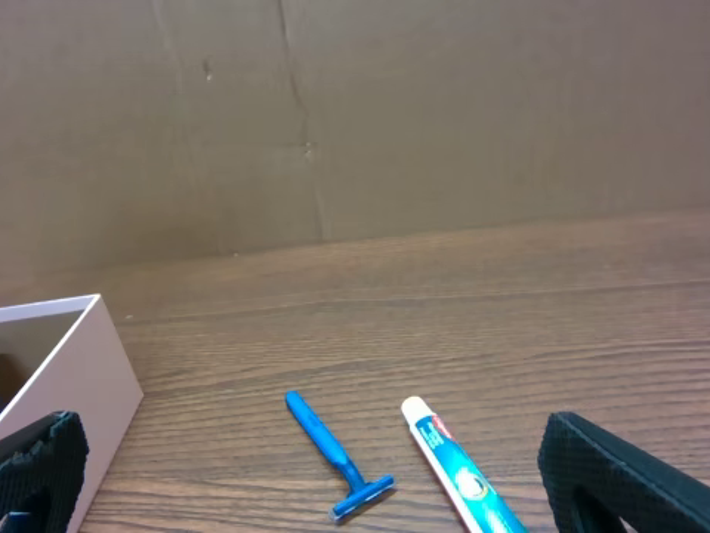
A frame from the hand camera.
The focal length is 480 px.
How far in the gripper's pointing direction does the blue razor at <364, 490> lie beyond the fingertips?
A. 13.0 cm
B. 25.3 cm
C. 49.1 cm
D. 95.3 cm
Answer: A
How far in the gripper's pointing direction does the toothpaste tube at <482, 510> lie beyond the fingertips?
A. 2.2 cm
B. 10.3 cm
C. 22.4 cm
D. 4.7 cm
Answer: B
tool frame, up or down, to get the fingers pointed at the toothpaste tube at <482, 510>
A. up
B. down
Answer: B
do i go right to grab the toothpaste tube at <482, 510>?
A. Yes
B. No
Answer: A
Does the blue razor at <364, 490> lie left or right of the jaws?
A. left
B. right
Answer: B
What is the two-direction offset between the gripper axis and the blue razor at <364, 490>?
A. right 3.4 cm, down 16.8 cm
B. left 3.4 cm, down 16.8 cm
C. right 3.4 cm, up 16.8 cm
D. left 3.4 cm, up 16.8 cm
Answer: A
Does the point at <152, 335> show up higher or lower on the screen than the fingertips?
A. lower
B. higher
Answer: B
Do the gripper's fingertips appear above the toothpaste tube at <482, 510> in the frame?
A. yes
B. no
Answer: A
